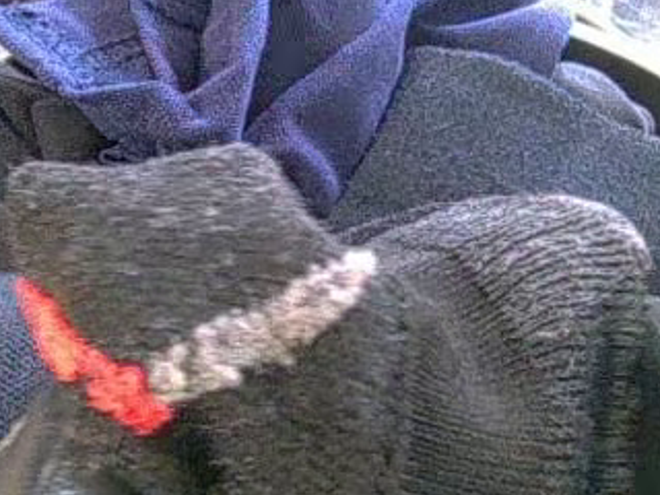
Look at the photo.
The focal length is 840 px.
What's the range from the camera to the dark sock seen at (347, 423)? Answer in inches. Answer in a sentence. The dark sock seen at (347, 423) sits 2.7 in from the camera.
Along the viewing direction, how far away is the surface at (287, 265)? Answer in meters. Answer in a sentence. The camera is separated from the surface at (287, 265) by 0.066 m.
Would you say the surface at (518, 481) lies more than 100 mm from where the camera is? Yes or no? no
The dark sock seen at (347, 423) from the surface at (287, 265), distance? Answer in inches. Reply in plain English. Straight-line distance, the dark sock seen at (347, 423) to the surface at (287, 265): 0.5 in.
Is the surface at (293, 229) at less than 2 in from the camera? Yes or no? no
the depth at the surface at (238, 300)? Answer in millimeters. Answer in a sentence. Seen from the camera, the surface at (238, 300) lies at a depth of 64 mm.
